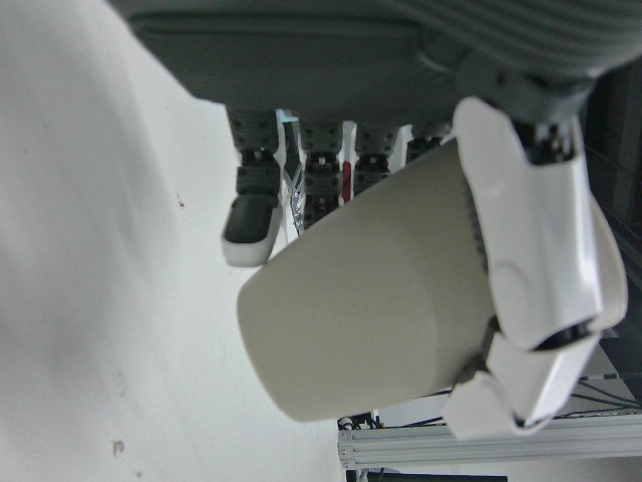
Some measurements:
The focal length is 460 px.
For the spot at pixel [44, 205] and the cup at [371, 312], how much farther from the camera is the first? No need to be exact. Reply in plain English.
56 millimeters farther.

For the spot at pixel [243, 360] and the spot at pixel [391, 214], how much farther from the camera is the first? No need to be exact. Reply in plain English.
249 millimeters farther.

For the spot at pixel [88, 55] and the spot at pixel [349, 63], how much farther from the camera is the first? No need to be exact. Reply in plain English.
119 millimeters farther.

